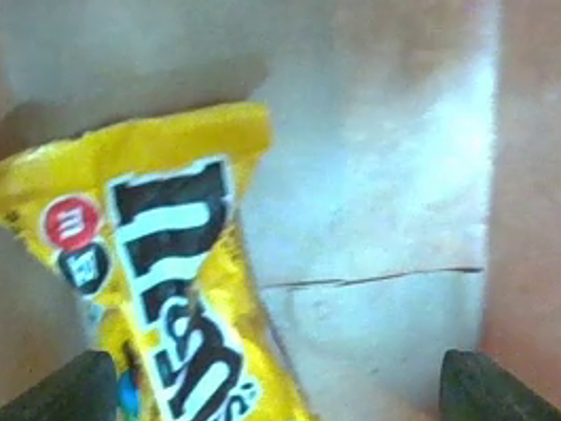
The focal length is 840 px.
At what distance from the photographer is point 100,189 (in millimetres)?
189

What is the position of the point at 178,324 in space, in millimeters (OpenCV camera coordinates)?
(-25, 29, 207)

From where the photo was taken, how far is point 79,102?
0.20m

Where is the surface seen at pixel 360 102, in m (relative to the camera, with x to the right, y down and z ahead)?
(0.020, -0.027, 0.212)

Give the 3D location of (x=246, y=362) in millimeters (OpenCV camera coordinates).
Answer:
(-9, 40, 220)

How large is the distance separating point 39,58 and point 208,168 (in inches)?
1.80

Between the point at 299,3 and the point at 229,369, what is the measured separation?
9.4cm

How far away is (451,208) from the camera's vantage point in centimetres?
23.2

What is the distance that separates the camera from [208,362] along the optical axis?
8.41 inches

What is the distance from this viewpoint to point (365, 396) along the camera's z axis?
0.26 m

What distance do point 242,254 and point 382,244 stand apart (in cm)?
4.4

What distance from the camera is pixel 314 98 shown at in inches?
8.26

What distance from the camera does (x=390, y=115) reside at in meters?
0.21

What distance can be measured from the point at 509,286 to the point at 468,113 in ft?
0.17

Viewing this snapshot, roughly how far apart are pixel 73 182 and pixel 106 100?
0.02 meters

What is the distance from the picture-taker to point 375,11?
0.20m

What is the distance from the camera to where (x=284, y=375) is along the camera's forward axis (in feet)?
0.76
